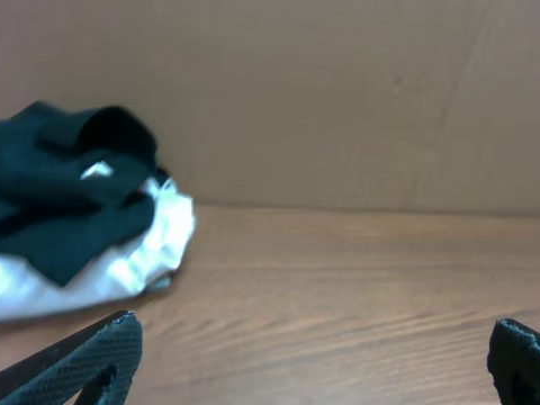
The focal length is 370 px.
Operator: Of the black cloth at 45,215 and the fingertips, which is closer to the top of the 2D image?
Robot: The black cloth at 45,215.
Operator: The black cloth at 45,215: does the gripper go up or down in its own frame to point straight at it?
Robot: Down.
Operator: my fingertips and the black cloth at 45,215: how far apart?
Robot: 35.9 cm.
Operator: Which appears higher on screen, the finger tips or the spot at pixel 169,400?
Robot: The finger tips.
